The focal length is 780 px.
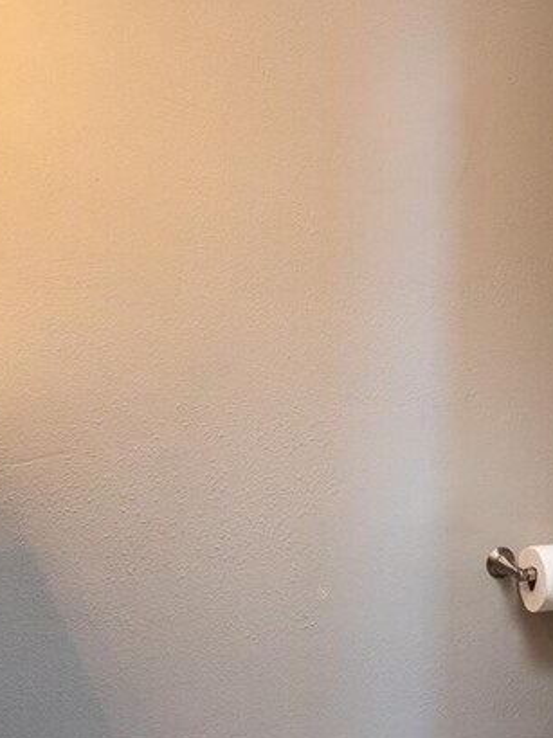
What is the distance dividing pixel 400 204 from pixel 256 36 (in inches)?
14.7

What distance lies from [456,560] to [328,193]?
2.36 feet

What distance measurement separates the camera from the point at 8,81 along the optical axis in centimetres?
126

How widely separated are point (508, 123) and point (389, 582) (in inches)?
35.1

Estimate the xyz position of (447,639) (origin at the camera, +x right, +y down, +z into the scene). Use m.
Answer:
(0.33, 0.51, 1.45)

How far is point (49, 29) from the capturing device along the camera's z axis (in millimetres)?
1273

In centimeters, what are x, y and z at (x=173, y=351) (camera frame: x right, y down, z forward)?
(-16, -3, 133)

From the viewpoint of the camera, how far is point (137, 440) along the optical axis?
133 centimetres

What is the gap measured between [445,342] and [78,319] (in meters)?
0.64

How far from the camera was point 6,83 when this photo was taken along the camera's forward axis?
1.26 m

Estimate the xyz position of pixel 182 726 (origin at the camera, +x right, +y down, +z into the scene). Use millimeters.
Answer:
(-151, 602, 1355)

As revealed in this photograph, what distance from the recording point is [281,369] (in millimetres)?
1367

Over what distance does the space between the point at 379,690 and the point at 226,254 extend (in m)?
0.83

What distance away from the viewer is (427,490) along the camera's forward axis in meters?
1.43

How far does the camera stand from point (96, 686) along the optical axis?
1.33 metres

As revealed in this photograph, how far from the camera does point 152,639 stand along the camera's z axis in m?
1.34

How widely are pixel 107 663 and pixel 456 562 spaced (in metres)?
0.63

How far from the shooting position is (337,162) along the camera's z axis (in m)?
1.37
